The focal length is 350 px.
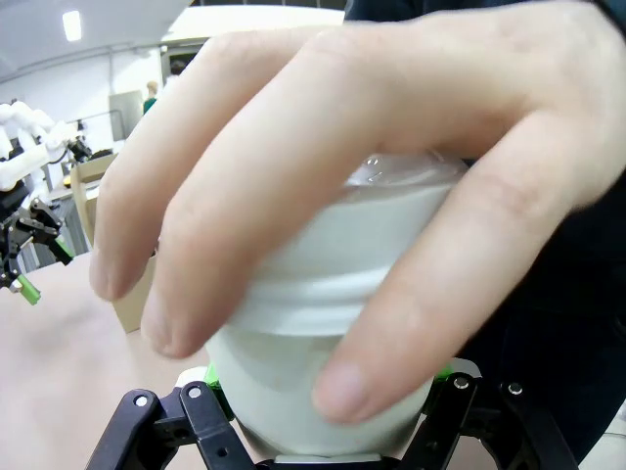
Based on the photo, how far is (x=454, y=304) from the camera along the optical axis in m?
0.063

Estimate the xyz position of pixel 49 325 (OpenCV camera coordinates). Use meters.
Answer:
(-0.419, 0.132, 0.444)

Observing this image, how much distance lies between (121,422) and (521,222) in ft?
0.411

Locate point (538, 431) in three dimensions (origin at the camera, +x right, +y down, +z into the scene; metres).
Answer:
(0.068, 0.057, 0.081)

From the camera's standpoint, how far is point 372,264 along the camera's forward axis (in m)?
0.077

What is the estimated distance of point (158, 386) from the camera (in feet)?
1.091

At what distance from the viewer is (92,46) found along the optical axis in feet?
13.649

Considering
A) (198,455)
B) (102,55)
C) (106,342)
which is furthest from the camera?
(102,55)

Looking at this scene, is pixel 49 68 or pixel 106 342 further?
pixel 49 68

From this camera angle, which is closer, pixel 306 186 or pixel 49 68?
pixel 306 186

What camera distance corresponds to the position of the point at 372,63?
0.064 m

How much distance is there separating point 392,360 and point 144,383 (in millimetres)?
361

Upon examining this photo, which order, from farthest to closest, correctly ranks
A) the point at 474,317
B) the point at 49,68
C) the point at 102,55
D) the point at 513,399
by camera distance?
the point at 102,55, the point at 49,68, the point at 513,399, the point at 474,317

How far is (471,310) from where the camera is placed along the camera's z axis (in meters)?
0.064

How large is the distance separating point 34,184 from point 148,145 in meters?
2.961

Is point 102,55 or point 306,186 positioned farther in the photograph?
point 102,55

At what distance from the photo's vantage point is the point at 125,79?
505.8 centimetres

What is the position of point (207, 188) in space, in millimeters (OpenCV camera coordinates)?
(-20, -10, 65)

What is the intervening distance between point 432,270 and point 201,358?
366 millimetres

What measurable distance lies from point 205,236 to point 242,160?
16mm

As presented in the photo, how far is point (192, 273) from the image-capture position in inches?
2.65

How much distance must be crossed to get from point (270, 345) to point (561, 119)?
0.297ft

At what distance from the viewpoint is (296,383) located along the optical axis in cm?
8.9
